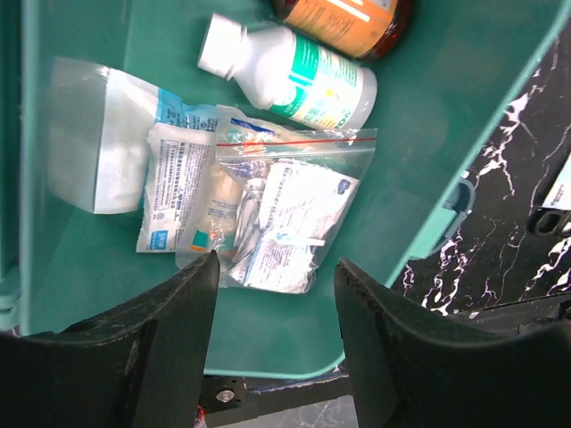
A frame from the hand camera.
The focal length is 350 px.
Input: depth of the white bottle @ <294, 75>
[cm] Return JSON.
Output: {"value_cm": 18.3}
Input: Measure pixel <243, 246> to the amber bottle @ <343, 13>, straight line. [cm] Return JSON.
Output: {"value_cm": 13.8}
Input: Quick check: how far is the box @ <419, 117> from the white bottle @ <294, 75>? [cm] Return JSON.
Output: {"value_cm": 6.7}
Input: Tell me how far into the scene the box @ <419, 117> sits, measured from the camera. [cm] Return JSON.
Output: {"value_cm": 16.8}
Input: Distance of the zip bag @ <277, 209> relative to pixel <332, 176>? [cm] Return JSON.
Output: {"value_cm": 3.7}
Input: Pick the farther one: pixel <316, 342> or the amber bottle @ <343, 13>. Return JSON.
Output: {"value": "pixel <316, 342>"}
